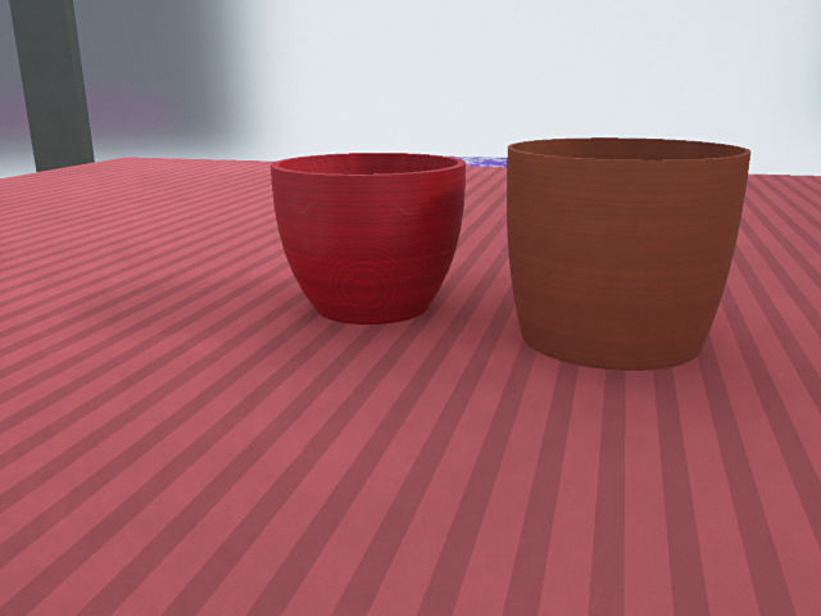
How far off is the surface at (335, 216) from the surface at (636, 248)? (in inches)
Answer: roughly 3.9 inches
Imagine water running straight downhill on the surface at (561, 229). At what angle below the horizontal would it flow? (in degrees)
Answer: roughly 87°
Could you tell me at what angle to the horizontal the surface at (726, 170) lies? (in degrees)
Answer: roughly 90°
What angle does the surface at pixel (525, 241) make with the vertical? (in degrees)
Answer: roughly 4°
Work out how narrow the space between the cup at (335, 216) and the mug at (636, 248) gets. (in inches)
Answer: roughly 0.7 inches
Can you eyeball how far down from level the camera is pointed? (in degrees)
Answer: roughly 18°
